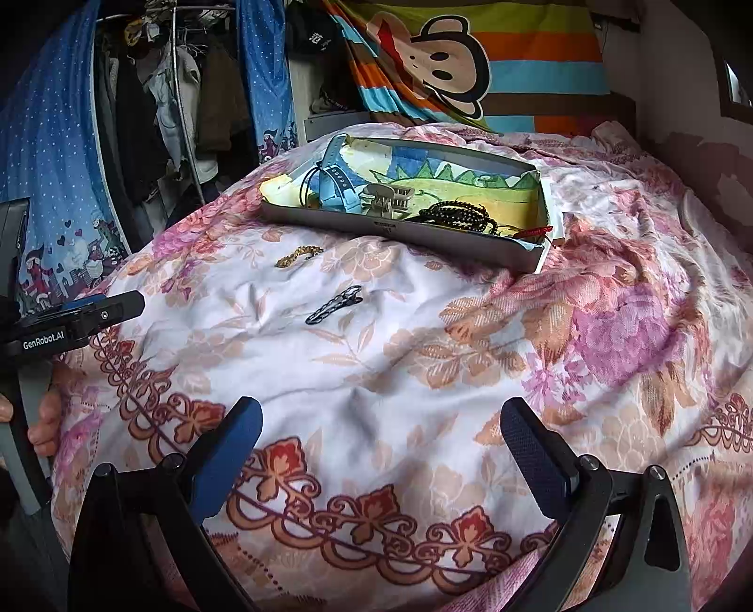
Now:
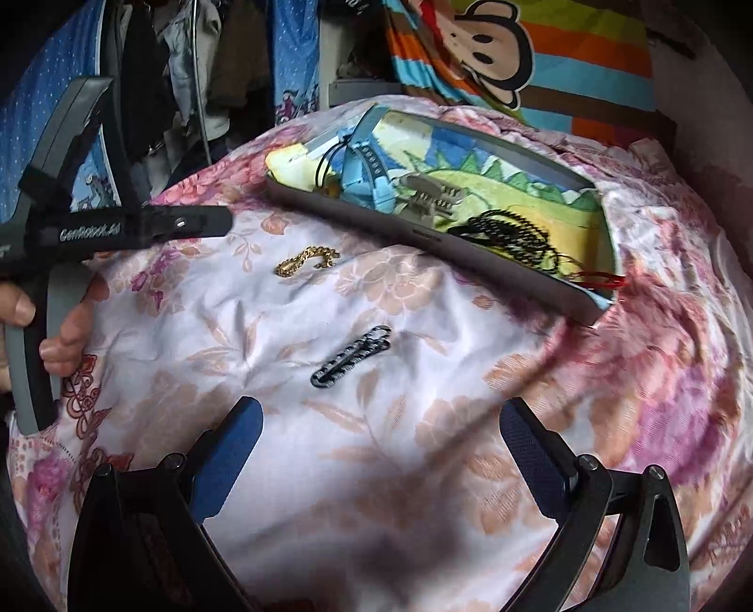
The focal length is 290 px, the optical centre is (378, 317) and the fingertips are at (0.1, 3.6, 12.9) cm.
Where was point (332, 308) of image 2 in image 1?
[319, 282]
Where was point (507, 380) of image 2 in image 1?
[457, 314]
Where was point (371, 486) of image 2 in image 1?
[350, 380]
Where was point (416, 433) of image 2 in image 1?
[384, 349]
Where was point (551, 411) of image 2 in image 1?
[488, 322]
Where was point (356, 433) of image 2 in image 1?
[337, 344]
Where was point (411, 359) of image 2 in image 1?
[378, 303]
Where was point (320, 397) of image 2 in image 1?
[312, 327]
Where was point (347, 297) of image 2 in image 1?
[329, 273]
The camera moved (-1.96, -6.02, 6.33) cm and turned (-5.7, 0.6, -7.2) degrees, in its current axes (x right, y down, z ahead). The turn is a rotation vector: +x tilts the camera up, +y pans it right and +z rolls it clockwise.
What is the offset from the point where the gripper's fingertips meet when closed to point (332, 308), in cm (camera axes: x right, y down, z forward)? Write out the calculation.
In image 1: (319, 282)
Lens distortion: small
Corrected for the turn = (319, 282) rotated by (5.7, -0.6, 7.2) degrees = (322, 245)
Disparity in y = 245 − 308 = -63 px
Pixels from centre = 245 − 317 = -72 px
Depth = (focal length × move down − pixels from centre × move ahead) ÷ disparity = (290 × (-6.02) − (-72) × 6.33) ÷ (-63) = (-1745.8 − (-455.76)) ÷ (-63) = -1290.04 ÷ (-63) = 20.5 cm
Right of the camera = (x − centre x) × depth ÷ focal length = (332 − 378) × 20.5 ÷ 290 = -3.3 cm
Down from the camera = (y − centre y) × depth ÷ focal length = (308 − 317) × 20.5 ÷ 290 = -0.6 cm
From the fingertips = (right, down, depth) − fingertips = (-3.3, -0.6, 20.5) − (0.1, 3.6, 12.9) = (-3.4, -4.2, 7.6) cm
Between the fingers? no
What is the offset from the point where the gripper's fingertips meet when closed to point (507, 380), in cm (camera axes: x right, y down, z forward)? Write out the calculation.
In image 1: (457, 314)
Lens distortion: small
Corrected for the turn = (457, 314) rotated by (5.7, -0.6, 7.2) degrees = (456, 295)
Disparity in y = 295 − 380 = -85 px
Pixels from centre = 295 − 317 = -22 px
Depth = (focal length × move down − pixels from centre × move ahead) ÷ disparity = (290 × (-6.02) − (-22) × 6.33) ÷ (-85) = (-1745.8 − (-139.26)) ÷ (-85) = -1606.54 ÷ (-85) = 18.9 cm
Right of the camera ≈ 9.2 cm
Down from the camera ≈ 4.4 cm
From the fingertips = (right, down, depth) − fingertips = (9.2, 4.4, 18.9) − (0.1, 3.6, 12.9) = (9.1, 0.8, 6.0) cm
Between the fingers? no
